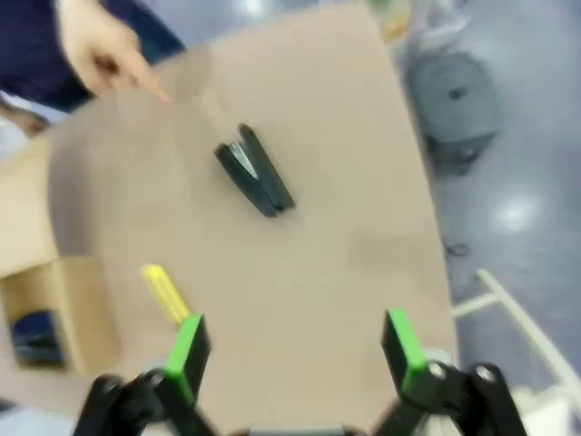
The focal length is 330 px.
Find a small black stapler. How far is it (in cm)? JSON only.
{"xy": [245, 161], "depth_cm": 39.4}
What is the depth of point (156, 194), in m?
0.447
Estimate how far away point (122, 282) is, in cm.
45.8
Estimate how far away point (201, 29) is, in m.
1.381
